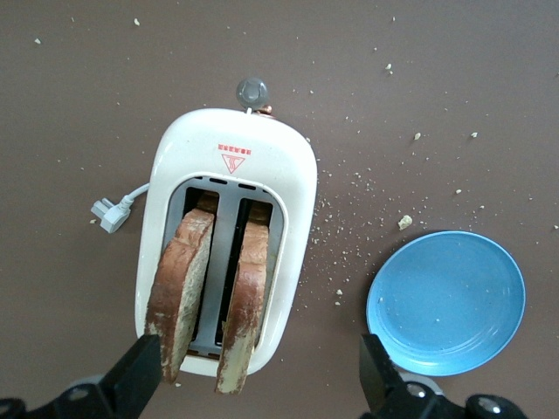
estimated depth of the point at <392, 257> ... 40.3 centimeters
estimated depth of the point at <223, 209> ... 25.9 centimeters
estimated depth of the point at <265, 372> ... 46.8 centimeters
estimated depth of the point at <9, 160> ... 40.4 centimeters
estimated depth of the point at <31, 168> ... 40.6 centimeters
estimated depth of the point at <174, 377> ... 22.7 centimeters
